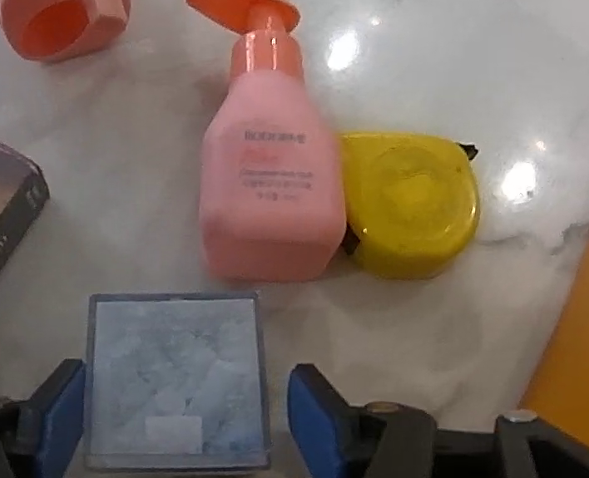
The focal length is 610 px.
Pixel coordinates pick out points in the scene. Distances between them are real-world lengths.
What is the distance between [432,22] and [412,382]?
15.8 cm

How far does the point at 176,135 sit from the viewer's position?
22.5 cm

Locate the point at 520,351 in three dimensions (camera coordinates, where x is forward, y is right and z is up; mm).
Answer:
(214, 83, -40)

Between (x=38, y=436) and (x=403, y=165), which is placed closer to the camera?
(x=38, y=436)

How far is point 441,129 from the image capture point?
24.4cm

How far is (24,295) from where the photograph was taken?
0.195 meters

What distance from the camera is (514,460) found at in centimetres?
7.9

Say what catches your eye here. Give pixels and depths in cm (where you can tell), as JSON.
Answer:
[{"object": "yellow tape measure", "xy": [413, 205], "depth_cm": 20.5}, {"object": "clear cube", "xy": [177, 383]}]

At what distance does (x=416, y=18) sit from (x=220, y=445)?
0.207 metres

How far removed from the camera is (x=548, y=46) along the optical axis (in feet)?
0.893

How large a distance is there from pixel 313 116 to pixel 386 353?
8.1 centimetres

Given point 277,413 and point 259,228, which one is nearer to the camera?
point 259,228

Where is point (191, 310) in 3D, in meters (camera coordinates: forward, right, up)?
(0.143, -0.024, -0.017)

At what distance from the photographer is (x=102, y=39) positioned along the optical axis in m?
0.227

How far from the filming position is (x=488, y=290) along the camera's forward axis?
8.70 inches

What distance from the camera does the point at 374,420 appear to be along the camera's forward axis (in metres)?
0.103

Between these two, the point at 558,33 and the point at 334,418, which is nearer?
the point at 334,418
